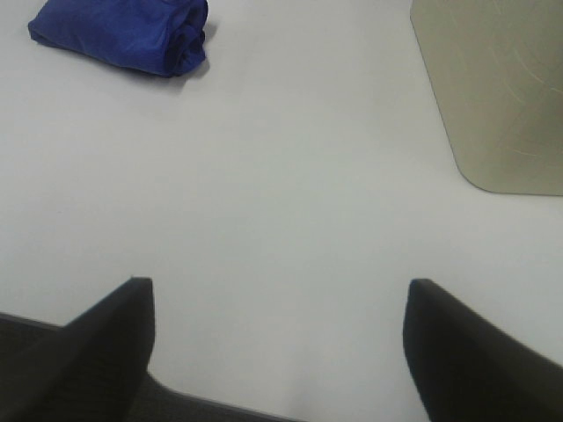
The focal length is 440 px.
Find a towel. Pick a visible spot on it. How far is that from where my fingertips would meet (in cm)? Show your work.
Where the fingertips would meet: pixel (282, 310), depth ≈ 12.0 cm
Towel: pixel (155, 37), depth ≈ 44.4 cm
Forward = object depth − fingertip depth = 44.4 − 12.0 = 32.4 cm
Right of the fingertips ≈ -12.7 cm
Down from the fingertips ≈ -19.0 cm
Total distance = √(forward² + right² + down²) = √(32.4² + (-12.7)² + (-19.0)²) = 39.6 cm
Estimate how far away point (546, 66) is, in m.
0.306
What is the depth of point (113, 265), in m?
0.360
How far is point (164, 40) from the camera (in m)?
0.442
